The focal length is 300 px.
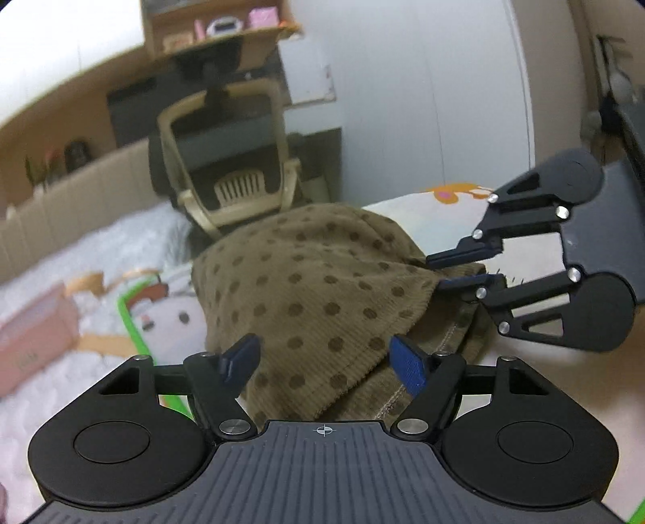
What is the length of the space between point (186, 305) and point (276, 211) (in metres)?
0.834

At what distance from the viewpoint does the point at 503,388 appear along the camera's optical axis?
0.221 feet

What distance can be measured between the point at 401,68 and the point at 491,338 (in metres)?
1.072

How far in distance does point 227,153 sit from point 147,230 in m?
0.427

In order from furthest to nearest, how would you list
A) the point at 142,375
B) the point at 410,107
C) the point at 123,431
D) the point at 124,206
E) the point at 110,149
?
the point at 110,149
the point at 124,206
the point at 410,107
the point at 142,375
the point at 123,431

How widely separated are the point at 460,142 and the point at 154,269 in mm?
926

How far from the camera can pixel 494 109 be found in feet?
2.172

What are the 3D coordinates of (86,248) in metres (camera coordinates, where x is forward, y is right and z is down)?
(0.832, -0.848, -0.067)

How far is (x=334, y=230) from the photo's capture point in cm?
24.5

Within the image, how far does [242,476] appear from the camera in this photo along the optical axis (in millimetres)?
44

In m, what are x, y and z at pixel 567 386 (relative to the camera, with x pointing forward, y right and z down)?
(0.160, 0.186, 0.091)

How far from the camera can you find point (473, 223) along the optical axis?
39.7 cm

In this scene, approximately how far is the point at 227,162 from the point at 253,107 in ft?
0.745

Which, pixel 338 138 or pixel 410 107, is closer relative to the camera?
pixel 410 107

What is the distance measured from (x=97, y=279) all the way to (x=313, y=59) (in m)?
1.564

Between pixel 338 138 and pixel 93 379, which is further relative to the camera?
pixel 338 138

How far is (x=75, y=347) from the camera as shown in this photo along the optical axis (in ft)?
1.001

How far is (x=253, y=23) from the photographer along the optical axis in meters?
1.387

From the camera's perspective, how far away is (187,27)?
127.5cm

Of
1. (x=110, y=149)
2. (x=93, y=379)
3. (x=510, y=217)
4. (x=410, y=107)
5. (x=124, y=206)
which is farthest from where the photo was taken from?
(x=110, y=149)

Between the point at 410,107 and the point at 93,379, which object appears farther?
the point at 410,107

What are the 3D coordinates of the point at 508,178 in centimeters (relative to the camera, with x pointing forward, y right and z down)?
(72.1, 53.3, -25.5)

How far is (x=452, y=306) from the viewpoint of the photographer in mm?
210
